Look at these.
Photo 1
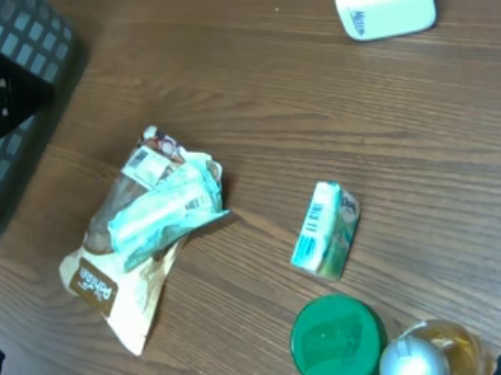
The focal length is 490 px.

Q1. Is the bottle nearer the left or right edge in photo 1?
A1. right

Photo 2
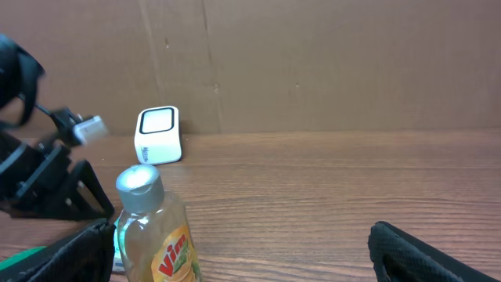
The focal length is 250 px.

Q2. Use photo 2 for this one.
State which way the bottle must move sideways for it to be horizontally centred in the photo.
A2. right

